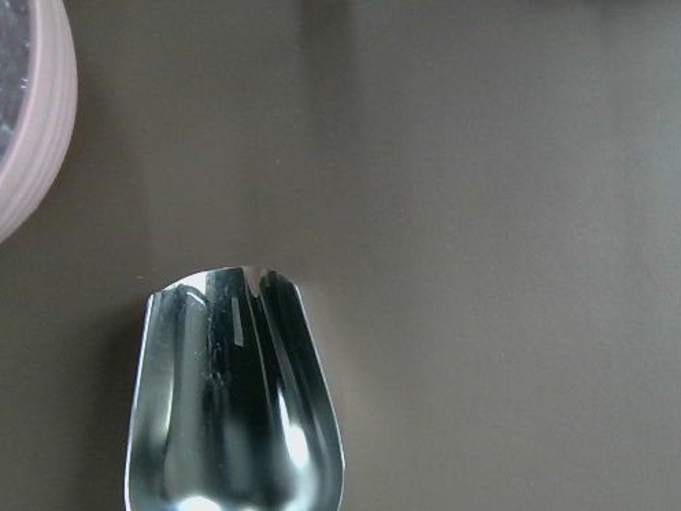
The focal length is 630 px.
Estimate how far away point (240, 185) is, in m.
0.315
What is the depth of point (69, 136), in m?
0.265
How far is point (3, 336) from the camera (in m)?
0.313
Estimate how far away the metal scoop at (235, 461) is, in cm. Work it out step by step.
Physical size ≈ 9.9 cm
Opposite edges: (127, 457), (343, 466)
Size in the image = √((343 - 127)² + (466 - 457)²) = 216 px
Distance = focal length · physical size / size in the image = 630 · 9.9 / 216 = 28.9 cm
